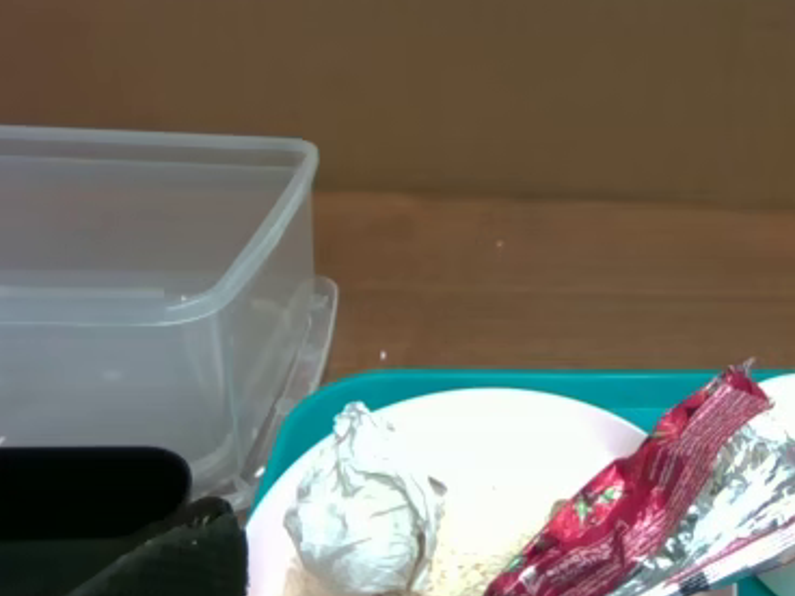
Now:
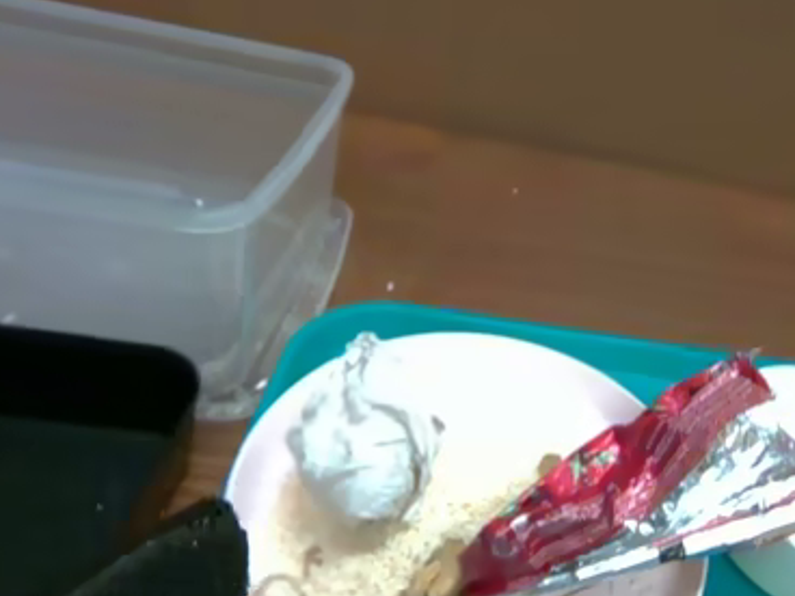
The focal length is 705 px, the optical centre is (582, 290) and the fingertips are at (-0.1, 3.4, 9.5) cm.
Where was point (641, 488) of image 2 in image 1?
[650, 520]
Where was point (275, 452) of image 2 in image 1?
[275, 538]
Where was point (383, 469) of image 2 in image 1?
[383, 539]
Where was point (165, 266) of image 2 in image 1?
[141, 365]
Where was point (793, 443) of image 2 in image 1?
out of view
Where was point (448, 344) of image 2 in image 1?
[445, 403]
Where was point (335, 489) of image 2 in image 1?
[335, 566]
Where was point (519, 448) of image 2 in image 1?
[529, 499]
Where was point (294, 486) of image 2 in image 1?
[299, 571]
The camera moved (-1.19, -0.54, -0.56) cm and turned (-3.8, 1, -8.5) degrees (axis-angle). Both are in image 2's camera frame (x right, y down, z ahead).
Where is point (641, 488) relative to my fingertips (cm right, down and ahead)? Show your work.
Match in image 1: (650, 520)
Lens distortion: small
Without the rotation = (650, 520) rotated by (3.8, -1, 8.5) degrees = (606, 476)
Disparity in x = 606 - 641 = -35 px
Pixels from centre = 606 - 582 = 24 px
Depth = (focal length × move right - pixels from centre × move ahead) / disparity = (705 × (-1.19) - 24 × (-0.56)) / (-35) = (-838.95 - (-13.44)) / (-35) = -825.51 / (-35) = 23.6 cm
Right of the camera = (x - centre x) × depth / focal length = (641 - 582) × 23.6 / 705 = 2.0 cm
Down from the camera = (y - centre y) × depth / focal length = (488 - 290) × 23.6 / 705 = 6.6 cm
From the fingertips = (right, down, depth) - fingertips = (2.0, 6.6, 23.6) - (-0.1, 3.4, 9.5) = (2.1, 3.2, 14.1) cm
Would closing now pinch that exact spot? no
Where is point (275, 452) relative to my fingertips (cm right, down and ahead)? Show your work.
Match in image 1: (275, 538)
Lens distortion: small
Without the rotation = (275, 538) rotated by (3.8, -1, 8.5) degrees = (237, 440)
Disparity in x = 237 - 275 = -38 px
Pixels from centre = 237 - 582 = -345 px
Depth = (focal length × move right - pixels from centre × move ahead) / disparity = (705 × (-1.19) - (-345) × (-0.56)) / (-38) = (-838.95 - 193.2) / (-38) = -1032.15 / (-38) = 27.2 cm
Right of the camera = (x - centre x) × depth / focal length = (275 - 582) × 27.2 / 705 = -11.8 cm
Down from the camera = (y - centre y) × depth / focal length = (452 - 290) × 27.2 / 705 = 6.3 cm
From the fingertips = (right, down, depth) - fingertips = (-11.8, 6.3, 27.2) - (-0.1, 3.4, 9.5) = (-11.7, 2.9, 17.7) cm
Would closing now pinch that exact spot? no
